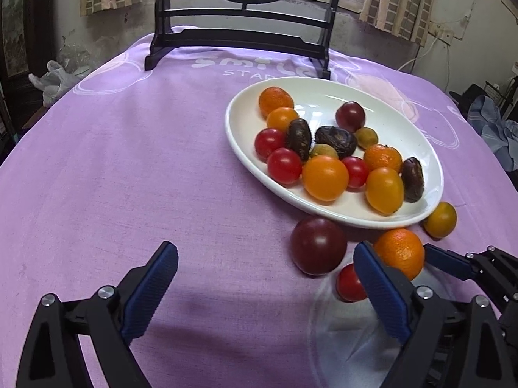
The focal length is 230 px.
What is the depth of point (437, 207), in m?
0.184
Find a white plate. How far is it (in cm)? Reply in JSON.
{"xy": [317, 99], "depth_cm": 31.2}
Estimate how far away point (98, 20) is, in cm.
75.0
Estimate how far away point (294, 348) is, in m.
0.121
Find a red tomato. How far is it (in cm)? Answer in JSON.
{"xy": [284, 162], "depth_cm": 18.7}
